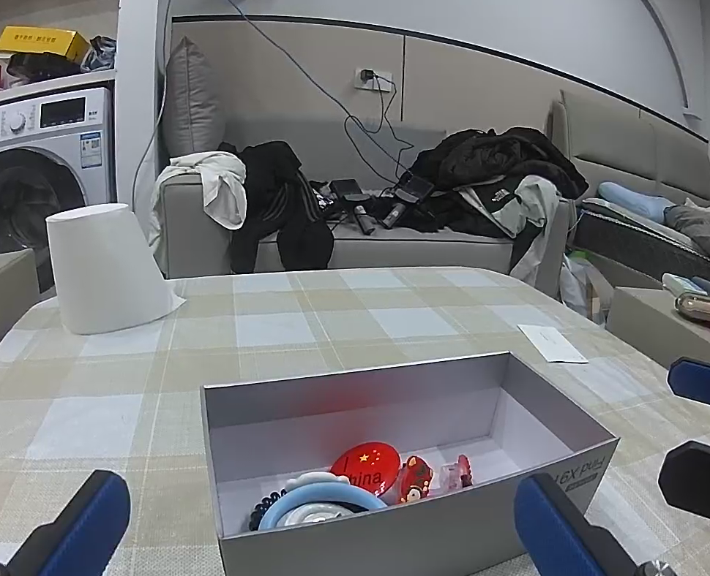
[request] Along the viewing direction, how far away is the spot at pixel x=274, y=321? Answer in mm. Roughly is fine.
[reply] 450 mm
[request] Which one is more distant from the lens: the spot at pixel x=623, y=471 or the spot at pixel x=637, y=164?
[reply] The spot at pixel x=637, y=164
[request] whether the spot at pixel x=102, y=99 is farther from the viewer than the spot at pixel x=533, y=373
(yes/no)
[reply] Yes
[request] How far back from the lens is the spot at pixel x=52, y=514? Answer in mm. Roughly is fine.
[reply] 178 mm
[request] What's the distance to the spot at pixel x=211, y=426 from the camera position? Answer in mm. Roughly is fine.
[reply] 211 mm
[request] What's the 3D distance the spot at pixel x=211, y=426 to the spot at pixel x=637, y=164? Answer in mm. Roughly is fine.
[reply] 2815 mm
